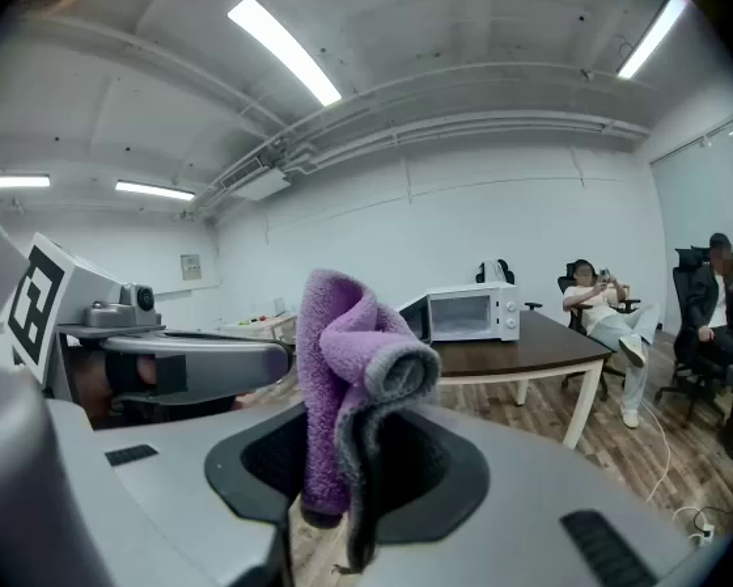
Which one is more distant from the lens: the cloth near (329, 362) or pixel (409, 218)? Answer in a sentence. Between the cloth near (329, 362) and pixel (409, 218), the one lying at greater depth is pixel (409, 218).
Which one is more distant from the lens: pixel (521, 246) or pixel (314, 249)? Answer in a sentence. Of pixel (521, 246) and pixel (314, 249), the camera is farther from pixel (314, 249).
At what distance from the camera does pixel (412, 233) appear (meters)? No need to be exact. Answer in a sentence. Pixel (412, 233) is at a depth of 2.6 m.
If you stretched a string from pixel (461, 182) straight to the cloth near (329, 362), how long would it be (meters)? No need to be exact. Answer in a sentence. The direct distance between pixel (461, 182) and the cloth near (329, 362) works out to 3.0 m.
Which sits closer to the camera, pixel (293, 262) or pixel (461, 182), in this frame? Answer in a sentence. Comparing how far pixel (293, 262) and pixel (461, 182) are from the camera, the nearer is pixel (461, 182).
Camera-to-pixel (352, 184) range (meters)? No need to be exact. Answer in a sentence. The camera is separated from pixel (352, 184) by 2.8 m.
